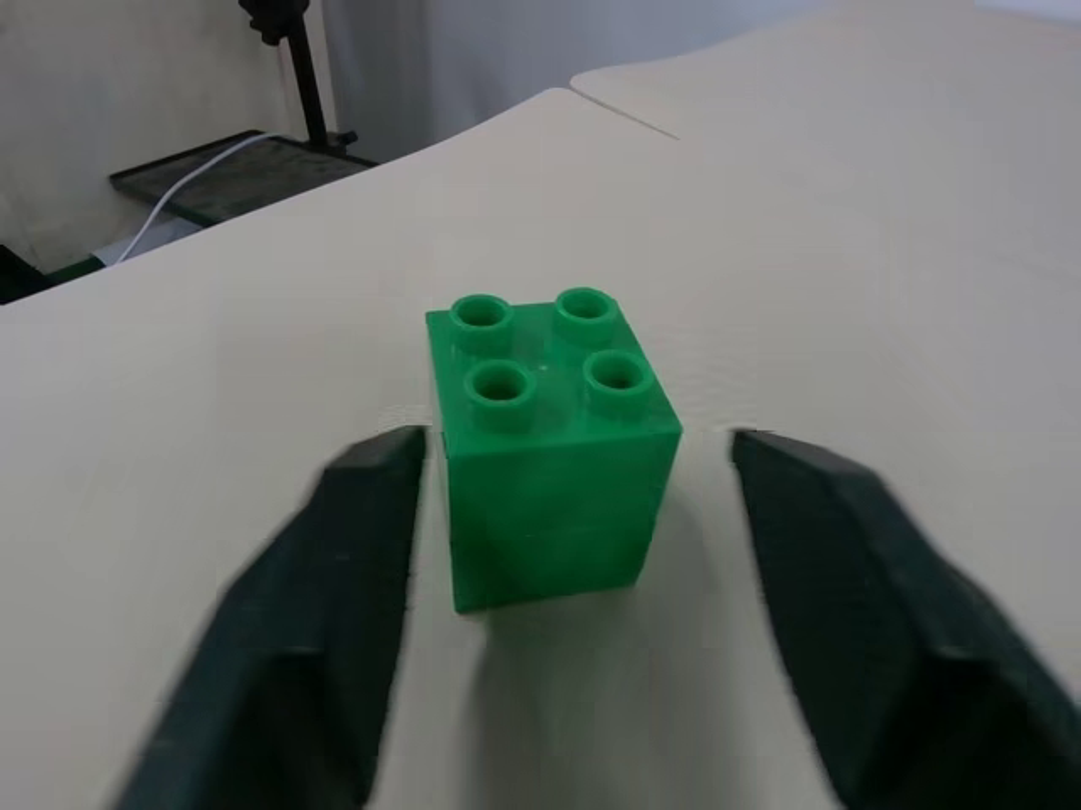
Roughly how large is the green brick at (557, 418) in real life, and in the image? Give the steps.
True span: about 5.2 cm
Opposite edges: (546, 303), (575, 592)
Span in the image = sqrt((575 - 546)^2 + (592 - 303)^2) = 290 px
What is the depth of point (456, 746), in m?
0.102
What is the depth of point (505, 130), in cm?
30.8
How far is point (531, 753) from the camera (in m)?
0.102
